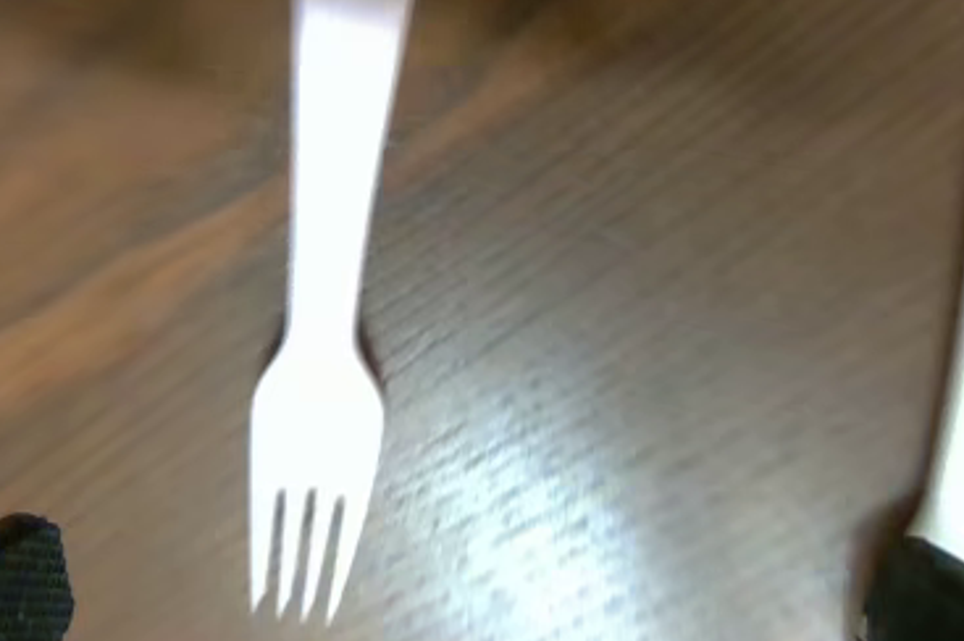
three-part fingertip move to the white utensil handle near (x=358, y=59) - Left by 0.7 inches, up by 1.7 inches, forward by 3.3 inches
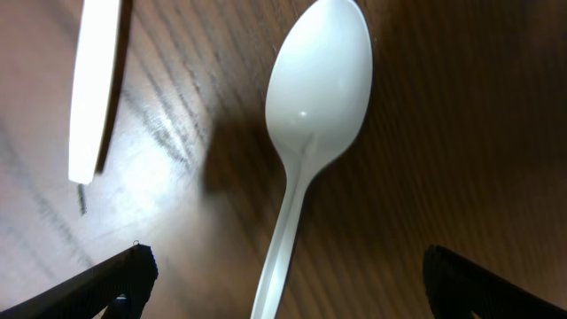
three-part fingertip move to the white utensil handle near (x=276, y=264) - Left by 0.1 inches, down by 1.1 inches, forward by 1.0 inches
